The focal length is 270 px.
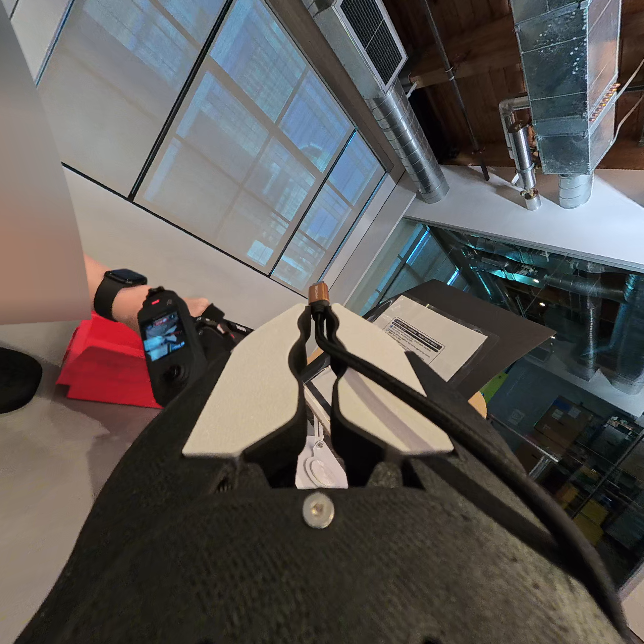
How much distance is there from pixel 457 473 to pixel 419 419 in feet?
0.050

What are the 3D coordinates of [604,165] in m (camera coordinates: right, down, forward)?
(2.455, -1.361, 2.345)

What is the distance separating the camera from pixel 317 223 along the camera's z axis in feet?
11.459

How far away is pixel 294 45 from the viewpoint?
2.526 metres

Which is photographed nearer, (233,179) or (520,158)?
(520,158)

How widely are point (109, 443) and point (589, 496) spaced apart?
18.563 feet

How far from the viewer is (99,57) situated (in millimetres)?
1949

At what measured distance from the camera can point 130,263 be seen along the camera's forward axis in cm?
252.2

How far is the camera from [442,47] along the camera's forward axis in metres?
2.011

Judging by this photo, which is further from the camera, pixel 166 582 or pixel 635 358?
pixel 635 358

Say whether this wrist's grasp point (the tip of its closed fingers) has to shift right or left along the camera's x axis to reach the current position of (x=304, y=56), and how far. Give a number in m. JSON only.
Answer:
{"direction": "left", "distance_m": 0.169}

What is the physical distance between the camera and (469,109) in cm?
290.0

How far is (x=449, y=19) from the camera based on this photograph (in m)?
2.234

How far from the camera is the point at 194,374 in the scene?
222 millimetres

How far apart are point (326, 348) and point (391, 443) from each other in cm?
4.3

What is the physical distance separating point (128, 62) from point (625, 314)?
5883mm

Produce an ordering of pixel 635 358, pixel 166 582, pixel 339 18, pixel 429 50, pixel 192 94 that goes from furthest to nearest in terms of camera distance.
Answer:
pixel 635 358 → pixel 429 50 → pixel 192 94 → pixel 339 18 → pixel 166 582

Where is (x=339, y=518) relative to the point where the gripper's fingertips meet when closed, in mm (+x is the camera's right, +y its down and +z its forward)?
(5, 43, -96)

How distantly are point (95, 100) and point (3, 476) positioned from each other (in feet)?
9.391

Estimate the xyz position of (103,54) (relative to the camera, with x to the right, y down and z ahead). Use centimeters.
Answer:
(-158.0, -193.1, 195.1)

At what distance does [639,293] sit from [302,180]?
394.9cm

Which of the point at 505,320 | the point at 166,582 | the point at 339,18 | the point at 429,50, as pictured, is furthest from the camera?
the point at 429,50

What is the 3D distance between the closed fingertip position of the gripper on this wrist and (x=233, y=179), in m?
3.120

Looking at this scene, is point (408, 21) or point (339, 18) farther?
point (408, 21)

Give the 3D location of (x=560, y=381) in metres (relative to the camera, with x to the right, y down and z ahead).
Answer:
(4.236, 1.064, 4.802)

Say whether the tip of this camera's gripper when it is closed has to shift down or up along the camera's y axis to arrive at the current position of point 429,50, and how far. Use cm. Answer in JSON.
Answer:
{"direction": "up", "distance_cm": 250.4}

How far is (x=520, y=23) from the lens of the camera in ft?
4.598
